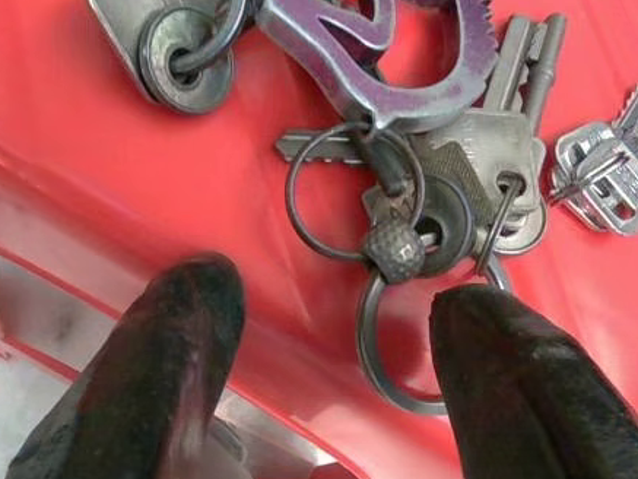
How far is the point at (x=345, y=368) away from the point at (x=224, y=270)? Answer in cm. Roughly 3.4 centimeters.
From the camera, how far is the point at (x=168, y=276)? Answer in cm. It's roughly 8.9 centimeters from the lens.
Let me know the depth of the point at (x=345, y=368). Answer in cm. Maybe 11.4 centimeters.
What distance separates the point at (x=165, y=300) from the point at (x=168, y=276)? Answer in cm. It comes to 0.8 centimeters.
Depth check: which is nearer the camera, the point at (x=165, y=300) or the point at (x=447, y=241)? the point at (x=165, y=300)
